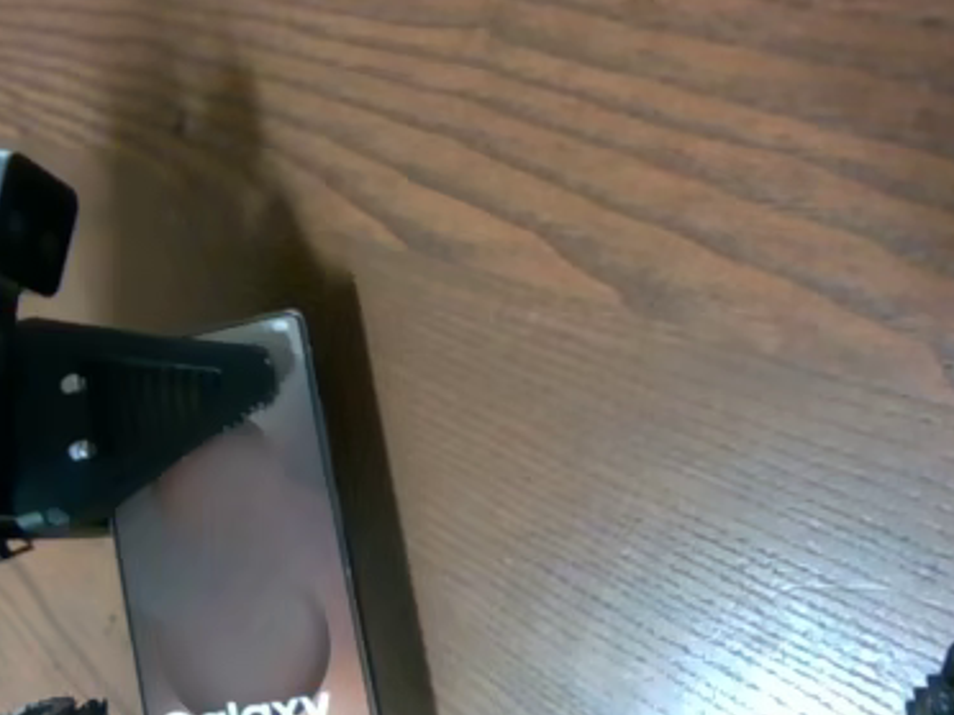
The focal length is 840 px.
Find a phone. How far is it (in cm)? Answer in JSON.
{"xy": [242, 608], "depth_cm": 26.9}
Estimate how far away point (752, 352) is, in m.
0.204
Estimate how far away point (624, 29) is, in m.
0.220
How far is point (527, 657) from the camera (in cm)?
25.0
